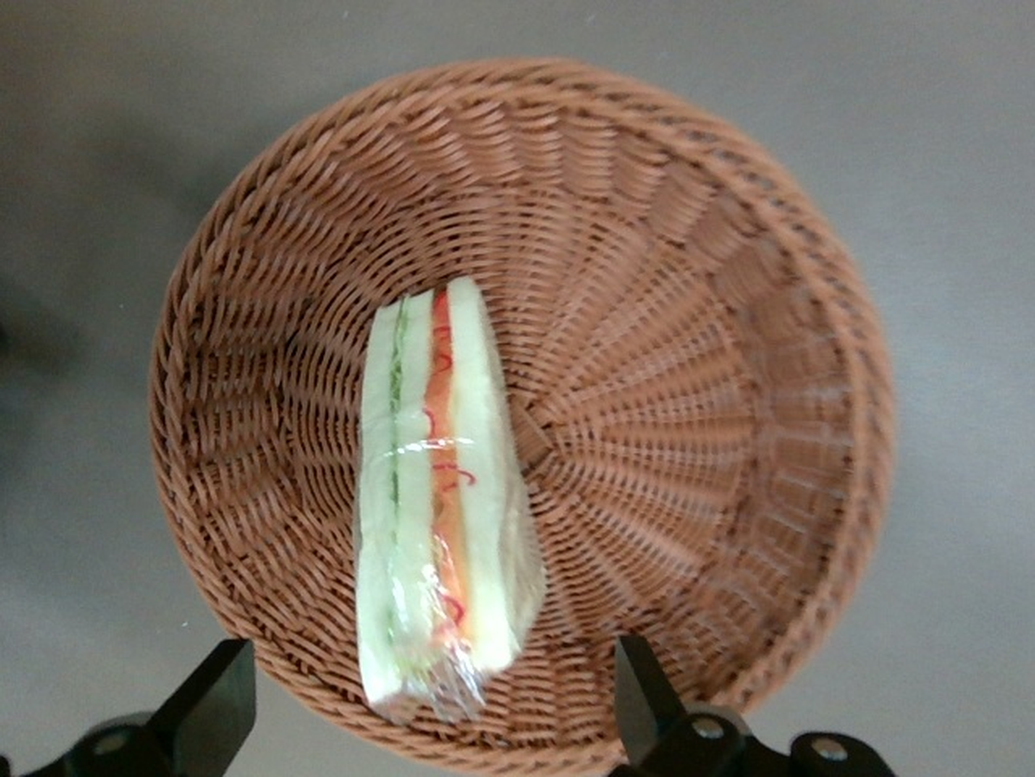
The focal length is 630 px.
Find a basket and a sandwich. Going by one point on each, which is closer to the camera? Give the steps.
Basket: pixel (694, 373), depth ≈ 27.4 cm
Sandwich: pixel (434, 502), depth ≈ 21.2 cm
Compare the depths: 21.2 < 27.4
Closer: sandwich
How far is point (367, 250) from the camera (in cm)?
28.0
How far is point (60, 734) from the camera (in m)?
0.37
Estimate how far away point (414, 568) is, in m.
0.20
